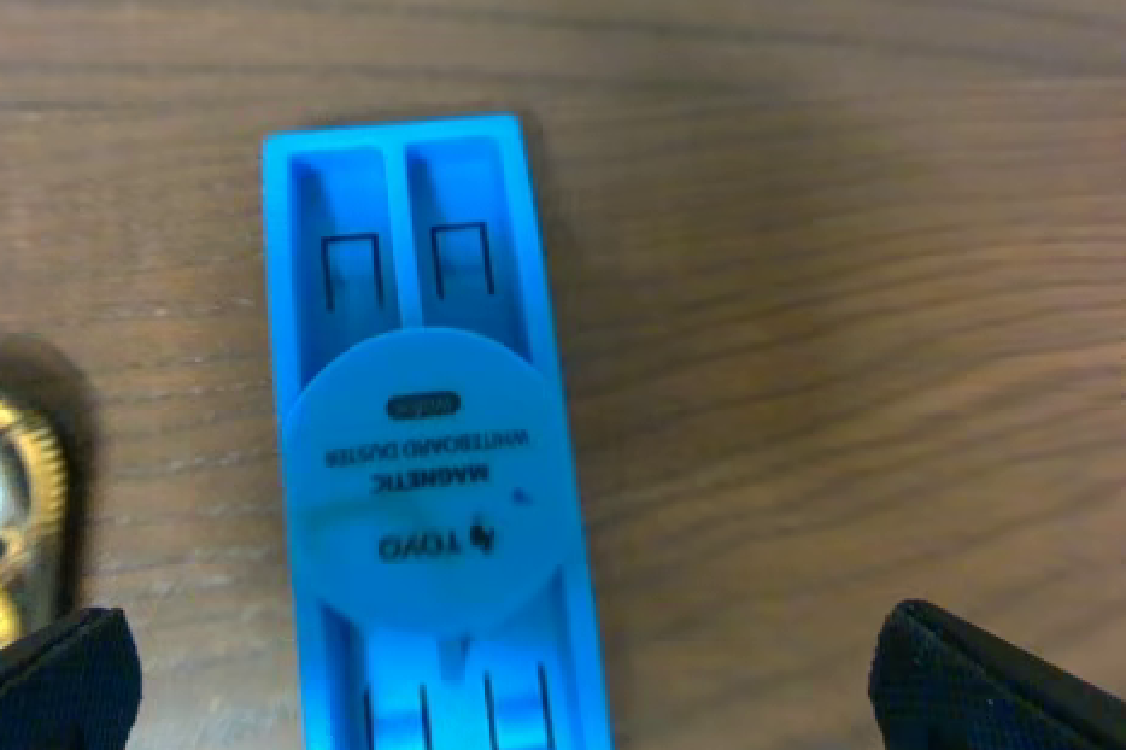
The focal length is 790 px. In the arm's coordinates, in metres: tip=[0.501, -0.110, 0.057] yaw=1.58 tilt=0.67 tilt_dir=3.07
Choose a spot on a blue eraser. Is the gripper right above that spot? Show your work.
Blue eraser: pixel (432, 469)
Where the gripper would land: (481, 638)
Offset right in the image ~ -0.009 m
Offset up in the image ~ 0.028 m
Image right, in the arm's axes = (cos(yaw), sin(yaw)) = (cos(1.58), sin(1.58)) = (-0.009, 1.000)
Image up, in the arm's axes = (-sin(yaw), cos(yaw)) = (-1.000, -0.009)
Move = offset right * image right + offset up * image up = -0.009 * (-0.009, 1.000) + 0.028 * (-1.000, -0.009) = (-0.028, -0.009) m
Goal = tip + move = (0.501, -0.110) + (-0.028, -0.009) = (0.473, -0.119) m
Length of the move = sqrt((-0.028)**2 + (-0.009)**2) = 0.029 m
Lined up (within 0.02 m)? 0.029 >= 0.02, so no
